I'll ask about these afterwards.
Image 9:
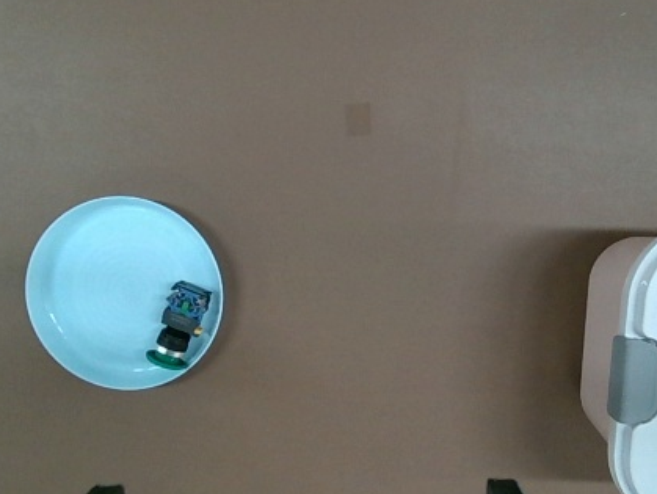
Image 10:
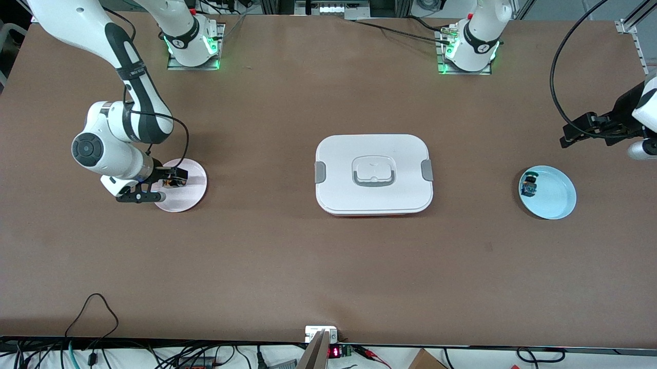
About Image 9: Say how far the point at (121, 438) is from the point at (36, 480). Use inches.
3.9 in
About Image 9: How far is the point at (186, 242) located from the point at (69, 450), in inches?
9.6 in
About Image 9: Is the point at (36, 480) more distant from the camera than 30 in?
no
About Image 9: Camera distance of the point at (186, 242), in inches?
22.9 in
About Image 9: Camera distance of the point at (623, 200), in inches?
22.6 in
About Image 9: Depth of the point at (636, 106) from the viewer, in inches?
22.3 in
